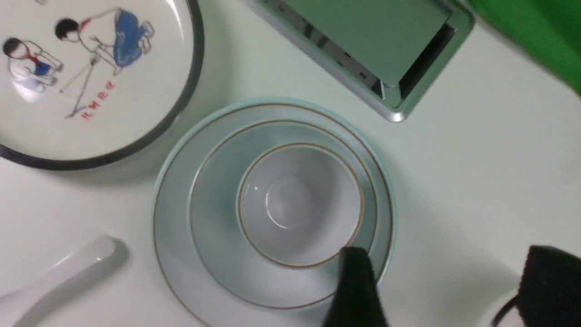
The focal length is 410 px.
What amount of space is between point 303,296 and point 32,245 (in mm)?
200

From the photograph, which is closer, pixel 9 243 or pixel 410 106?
pixel 9 243

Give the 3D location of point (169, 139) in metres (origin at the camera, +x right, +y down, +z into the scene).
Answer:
(-0.092, -0.022, 0.315)

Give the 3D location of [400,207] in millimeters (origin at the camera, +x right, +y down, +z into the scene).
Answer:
(91, 32, 340)

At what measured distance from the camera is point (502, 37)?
364 millimetres

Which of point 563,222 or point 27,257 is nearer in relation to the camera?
point 27,257

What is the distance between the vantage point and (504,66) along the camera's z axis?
0.362 meters

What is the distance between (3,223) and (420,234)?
317 mm

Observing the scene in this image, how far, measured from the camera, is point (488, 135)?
0.356m

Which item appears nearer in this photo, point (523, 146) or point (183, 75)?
point (183, 75)

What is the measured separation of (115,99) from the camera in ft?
0.952

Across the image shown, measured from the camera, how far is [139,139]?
0.282 metres

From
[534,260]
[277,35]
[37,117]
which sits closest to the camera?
[534,260]

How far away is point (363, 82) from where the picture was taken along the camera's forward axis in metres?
0.336

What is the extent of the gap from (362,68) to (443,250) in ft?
0.538

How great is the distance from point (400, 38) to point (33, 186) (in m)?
0.304

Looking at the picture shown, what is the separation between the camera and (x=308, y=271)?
311mm

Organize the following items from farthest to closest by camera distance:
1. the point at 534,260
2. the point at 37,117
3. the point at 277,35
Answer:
1. the point at 277,35
2. the point at 37,117
3. the point at 534,260

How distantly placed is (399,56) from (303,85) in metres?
0.082

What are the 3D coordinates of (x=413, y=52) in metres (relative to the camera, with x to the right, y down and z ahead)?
(0.101, -0.096, 0.340)

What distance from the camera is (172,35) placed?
297 millimetres

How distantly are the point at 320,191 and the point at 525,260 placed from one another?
21.1cm

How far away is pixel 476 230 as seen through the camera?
1.142 ft
